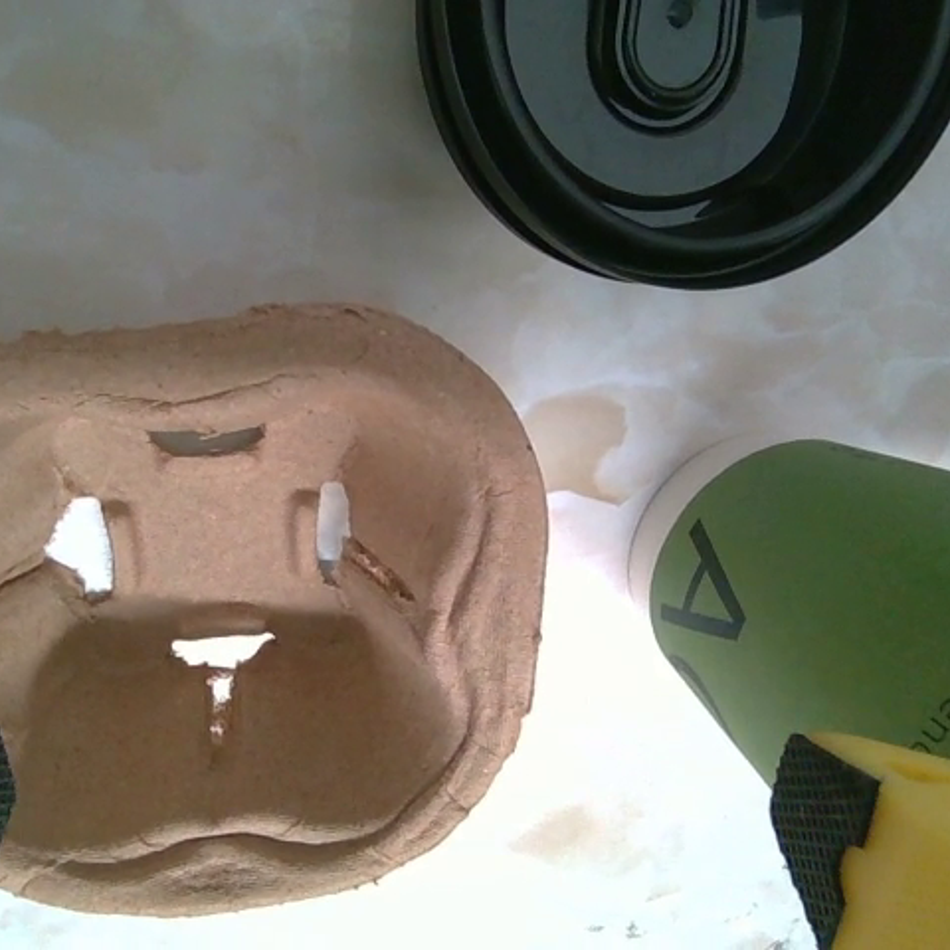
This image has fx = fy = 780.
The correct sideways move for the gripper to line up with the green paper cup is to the right.
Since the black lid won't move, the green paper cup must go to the left in the image to meet it.
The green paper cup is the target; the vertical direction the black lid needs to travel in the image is down.
